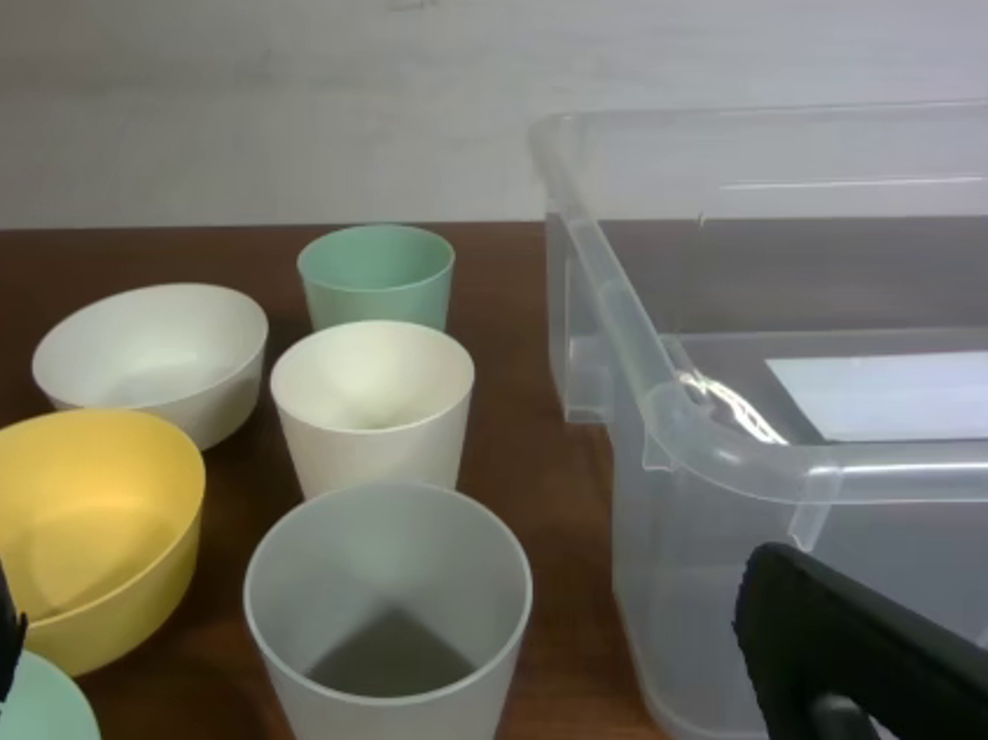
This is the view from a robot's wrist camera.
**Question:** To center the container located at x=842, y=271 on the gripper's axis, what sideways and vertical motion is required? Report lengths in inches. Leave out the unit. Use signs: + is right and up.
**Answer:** (+10.0, -3.5)

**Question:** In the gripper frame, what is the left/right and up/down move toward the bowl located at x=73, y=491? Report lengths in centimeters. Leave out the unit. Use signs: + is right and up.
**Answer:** (-14.2, -14.8)

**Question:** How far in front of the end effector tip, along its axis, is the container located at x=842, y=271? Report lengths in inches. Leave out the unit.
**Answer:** 12.7

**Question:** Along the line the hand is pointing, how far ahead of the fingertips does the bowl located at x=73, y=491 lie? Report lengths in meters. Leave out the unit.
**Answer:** 0.203

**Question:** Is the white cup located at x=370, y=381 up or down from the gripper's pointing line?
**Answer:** down

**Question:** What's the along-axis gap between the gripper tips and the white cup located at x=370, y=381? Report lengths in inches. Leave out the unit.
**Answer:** 8.5

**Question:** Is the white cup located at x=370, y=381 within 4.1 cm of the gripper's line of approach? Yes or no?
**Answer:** no

